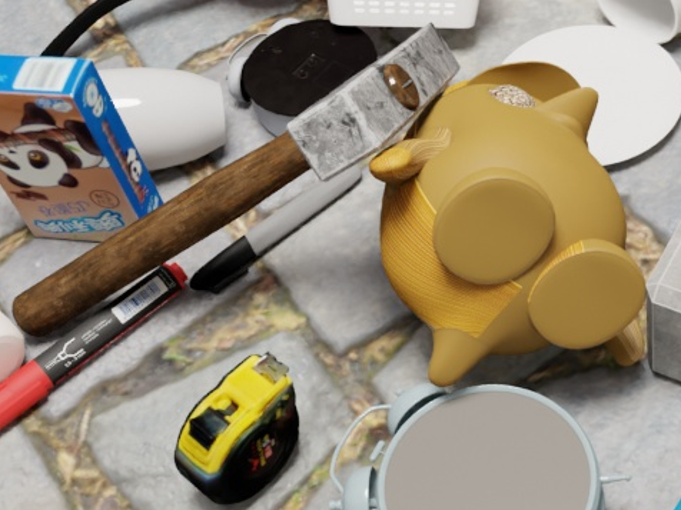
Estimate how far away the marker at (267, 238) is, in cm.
85.9
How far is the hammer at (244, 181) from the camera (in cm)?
81.2
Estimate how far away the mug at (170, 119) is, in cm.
91.0
